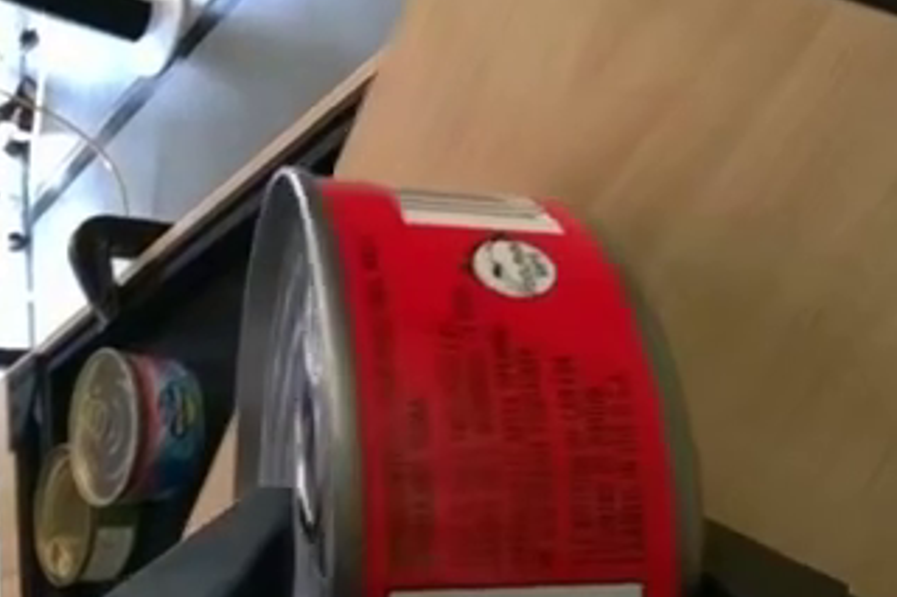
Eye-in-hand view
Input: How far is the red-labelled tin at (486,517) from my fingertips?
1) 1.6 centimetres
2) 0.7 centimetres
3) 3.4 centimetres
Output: 3
